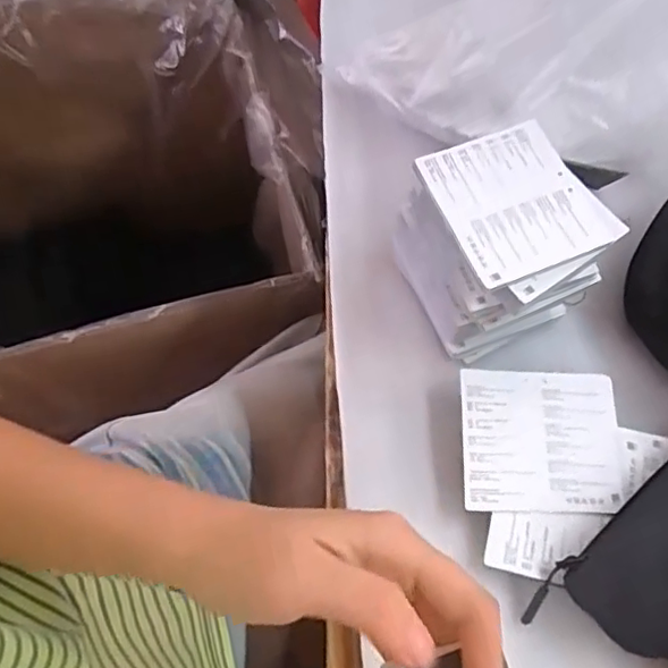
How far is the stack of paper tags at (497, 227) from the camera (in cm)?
44.3
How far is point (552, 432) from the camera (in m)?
0.41
